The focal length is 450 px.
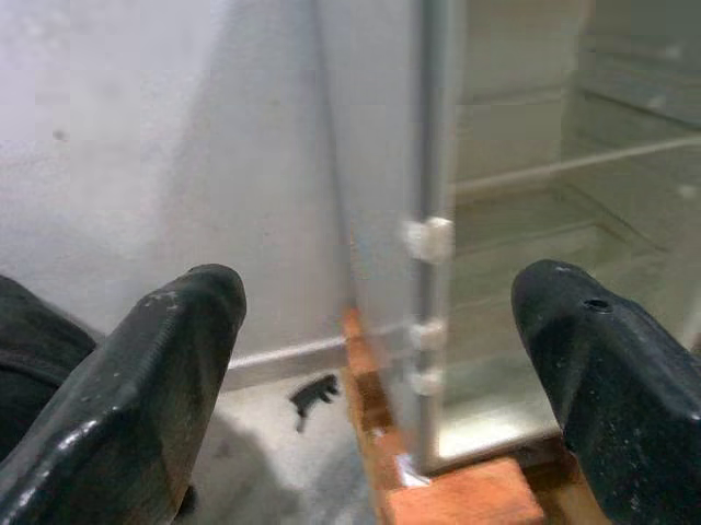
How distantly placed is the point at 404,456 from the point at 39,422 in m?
0.722

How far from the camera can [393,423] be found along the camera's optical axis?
786 mm

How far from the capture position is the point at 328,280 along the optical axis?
95.9 centimetres

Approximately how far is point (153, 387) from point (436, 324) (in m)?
0.425

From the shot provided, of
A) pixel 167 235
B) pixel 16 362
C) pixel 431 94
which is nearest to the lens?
pixel 431 94

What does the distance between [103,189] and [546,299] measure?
0.812 metres

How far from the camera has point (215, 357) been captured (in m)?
0.085

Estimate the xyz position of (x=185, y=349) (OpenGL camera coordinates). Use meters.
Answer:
(-0.027, -0.014, -0.071)

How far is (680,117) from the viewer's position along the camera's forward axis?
22.55 inches

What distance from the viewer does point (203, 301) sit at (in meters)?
0.079

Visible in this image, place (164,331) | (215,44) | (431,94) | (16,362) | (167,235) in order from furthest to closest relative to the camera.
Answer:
(167,235)
(215,44)
(16,362)
(431,94)
(164,331)

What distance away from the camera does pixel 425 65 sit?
32.8 cm

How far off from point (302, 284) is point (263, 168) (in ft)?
0.889

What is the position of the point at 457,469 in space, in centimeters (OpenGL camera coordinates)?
(16.1, -32.4, -69.3)

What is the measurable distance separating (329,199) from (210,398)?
30.95 inches

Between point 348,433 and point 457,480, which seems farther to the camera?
point 348,433

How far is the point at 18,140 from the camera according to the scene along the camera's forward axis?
2.209 ft

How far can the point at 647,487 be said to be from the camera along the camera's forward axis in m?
0.062

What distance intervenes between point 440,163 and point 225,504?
0.798m

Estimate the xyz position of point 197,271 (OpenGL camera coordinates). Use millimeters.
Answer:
(-33, -2, -93)

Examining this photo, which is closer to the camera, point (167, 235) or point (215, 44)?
point (215, 44)

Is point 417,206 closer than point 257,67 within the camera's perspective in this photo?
Yes

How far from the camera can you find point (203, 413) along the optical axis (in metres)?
0.081
